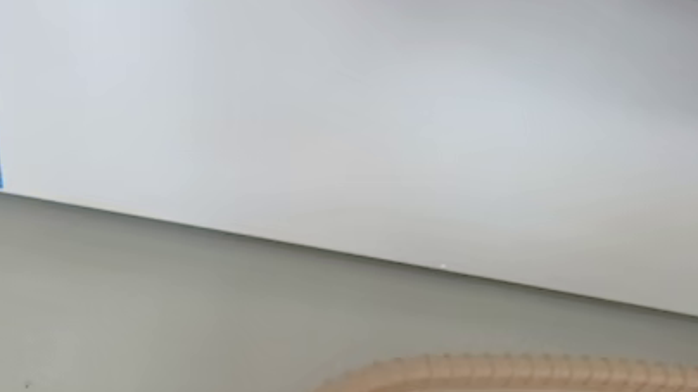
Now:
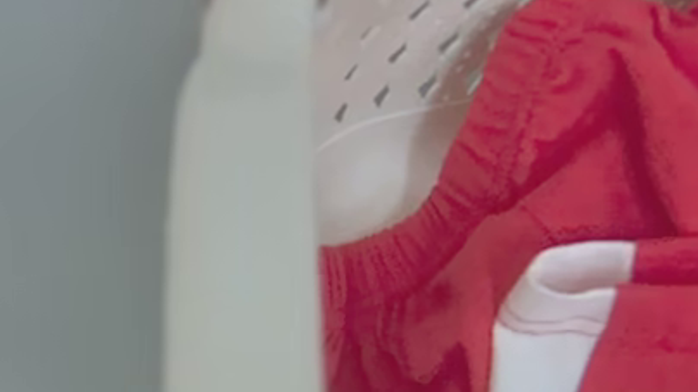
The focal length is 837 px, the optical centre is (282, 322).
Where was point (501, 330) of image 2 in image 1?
moved
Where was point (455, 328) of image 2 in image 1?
moved
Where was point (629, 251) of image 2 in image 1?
moved
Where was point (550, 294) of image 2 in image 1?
moved
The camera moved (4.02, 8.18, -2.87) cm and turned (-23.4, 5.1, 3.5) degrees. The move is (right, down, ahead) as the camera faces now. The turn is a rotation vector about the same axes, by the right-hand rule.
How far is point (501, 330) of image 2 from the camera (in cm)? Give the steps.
Same point in image 1: it moved, so can't triangulate
Depth by eye ~ 14.8 cm
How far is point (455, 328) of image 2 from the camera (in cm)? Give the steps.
Same point in image 1: it moved, so can't triangulate
Depth by eye ~ 15.1 cm
